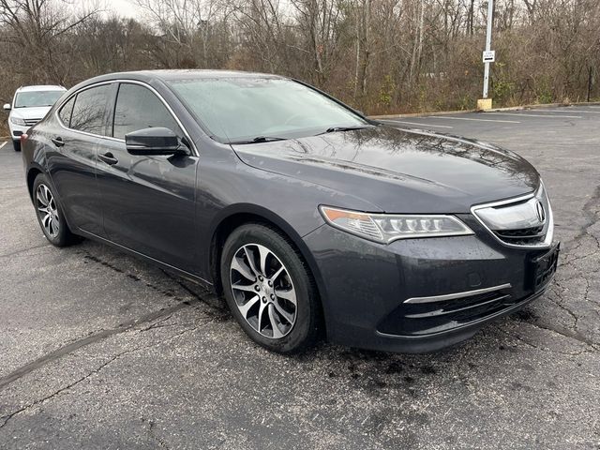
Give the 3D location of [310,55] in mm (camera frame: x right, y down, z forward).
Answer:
(442, -6931, 20766)

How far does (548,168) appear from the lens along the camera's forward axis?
7.49 m

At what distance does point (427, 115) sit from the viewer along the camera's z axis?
64.2 ft

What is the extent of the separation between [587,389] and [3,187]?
8.79m

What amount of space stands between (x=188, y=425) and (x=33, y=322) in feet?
5.61

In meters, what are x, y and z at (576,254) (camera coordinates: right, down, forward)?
(2.23, 0.24, 4.10)

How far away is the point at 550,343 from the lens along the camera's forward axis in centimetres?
284

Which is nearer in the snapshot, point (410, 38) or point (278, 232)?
point (278, 232)

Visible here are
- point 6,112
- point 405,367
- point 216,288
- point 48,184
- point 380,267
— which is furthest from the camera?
point 6,112

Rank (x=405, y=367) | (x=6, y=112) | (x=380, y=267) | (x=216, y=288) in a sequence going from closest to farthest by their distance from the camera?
(x=380, y=267) → (x=405, y=367) → (x=216, y=288) → (x=6, y=112)

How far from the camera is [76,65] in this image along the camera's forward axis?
28.0m

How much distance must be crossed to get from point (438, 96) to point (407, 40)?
2.55 m

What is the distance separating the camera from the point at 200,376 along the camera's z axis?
272 cm

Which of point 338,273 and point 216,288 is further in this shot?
point 216,288

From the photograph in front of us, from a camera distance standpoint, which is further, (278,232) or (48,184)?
(48,184)

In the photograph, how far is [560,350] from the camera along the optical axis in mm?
2775

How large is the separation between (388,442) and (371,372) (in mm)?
539

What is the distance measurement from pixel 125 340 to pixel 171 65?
37.5 meters

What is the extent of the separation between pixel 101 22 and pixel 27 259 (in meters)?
40.8

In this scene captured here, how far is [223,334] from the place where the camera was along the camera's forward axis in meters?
3.15

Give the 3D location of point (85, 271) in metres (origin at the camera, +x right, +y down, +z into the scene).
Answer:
(-1.82, 0.39, 4.30)

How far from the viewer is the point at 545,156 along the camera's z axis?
8.56 m

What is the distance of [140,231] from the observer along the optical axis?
11.7 feet
